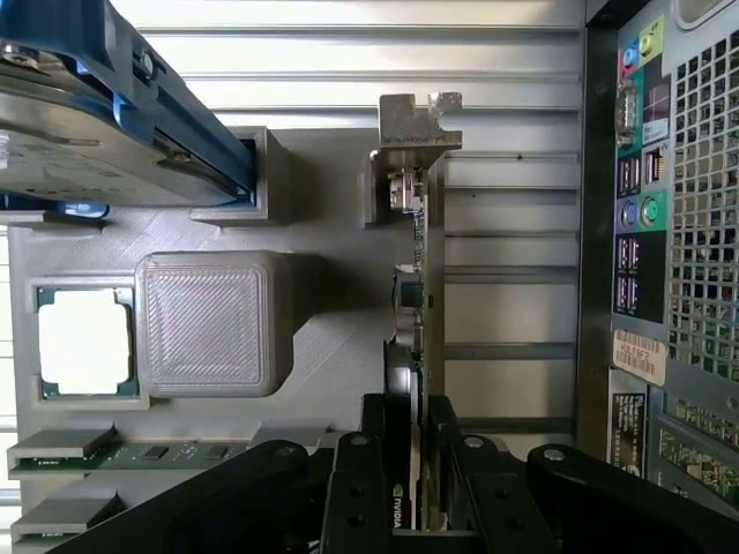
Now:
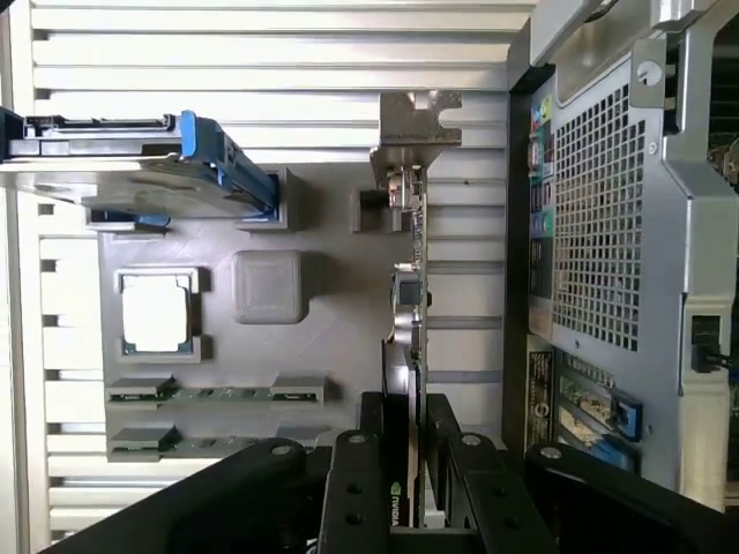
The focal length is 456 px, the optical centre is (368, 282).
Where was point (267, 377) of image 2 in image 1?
[245, 428]
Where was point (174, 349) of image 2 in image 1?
[113, 390]
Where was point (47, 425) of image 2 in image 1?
out of view
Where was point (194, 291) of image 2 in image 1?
[139, 309]
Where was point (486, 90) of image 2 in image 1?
[549, 29]
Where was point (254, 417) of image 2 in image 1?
hidden
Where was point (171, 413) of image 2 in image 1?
[109, 480]
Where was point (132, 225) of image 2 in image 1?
[40, 214]
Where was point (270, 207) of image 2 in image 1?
[245, 189]
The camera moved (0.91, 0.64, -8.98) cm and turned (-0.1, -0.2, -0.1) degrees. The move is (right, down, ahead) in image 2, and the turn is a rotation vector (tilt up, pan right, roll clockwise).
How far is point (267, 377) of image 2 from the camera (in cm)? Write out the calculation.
Match in image 1: (245, 428)
Lens distortion: small
Without the rotation = (245, 428) rotated by (0.1, 0.2, 0.1) degrees = (247, 427)
Shift in y = 427 - 377 = 50 px
Pixels from centre = 427 - 282 = 145 px
Depth = (focal length × move down - pixels from centre × move ahead) / shift = (456 × 0.64 - 145 × (-8.98)) / 50 = (291.84 - (-1302.1)) / 50 = 1593.94 / 50 = 31.9 cm
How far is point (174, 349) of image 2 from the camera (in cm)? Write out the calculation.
Match in image 1: (113, 390)
Lens distortion: small
Without the rotation = (113, 390) rotated by (0.1, 0.2, 0.1) degrees = (115, 389)
Shift in x = 115 - 174 = -59 px
Pixels from centre = 115 - 368 = -253 px
Depth = (focal length × move right - pixels from centre × move ahead) / shift = (456 × 0.91 - (-253) × (-8.98)) / (-59) = (414.96 - 2271.94) / (-59) = -1856.98 / (-59) = 31.5 cm
